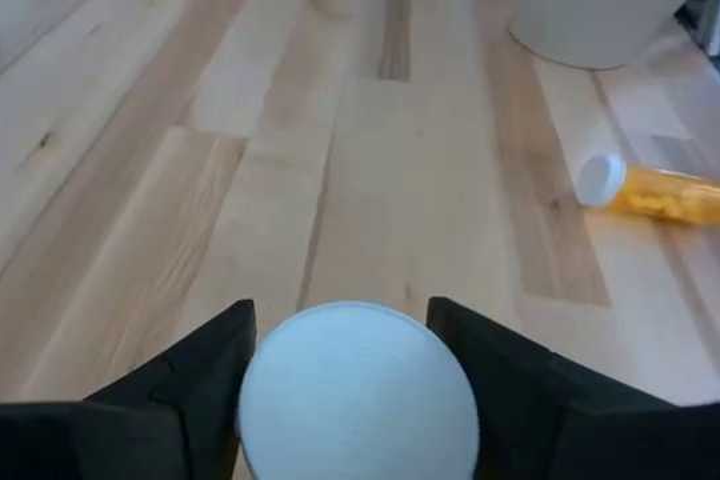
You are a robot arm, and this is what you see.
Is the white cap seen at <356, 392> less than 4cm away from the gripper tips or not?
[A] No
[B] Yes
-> [B] Yes
